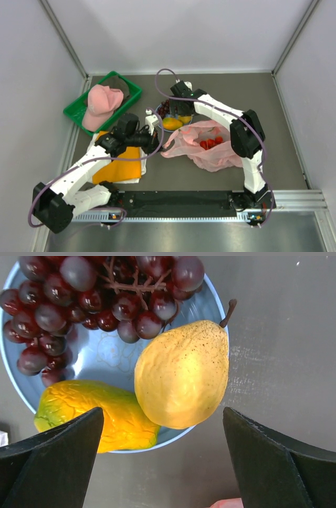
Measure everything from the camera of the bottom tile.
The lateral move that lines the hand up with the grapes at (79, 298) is 0.058 metres to the left.
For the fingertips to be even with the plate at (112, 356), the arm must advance 0.071 metres.
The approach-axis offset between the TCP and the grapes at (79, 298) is 0.057 metres.
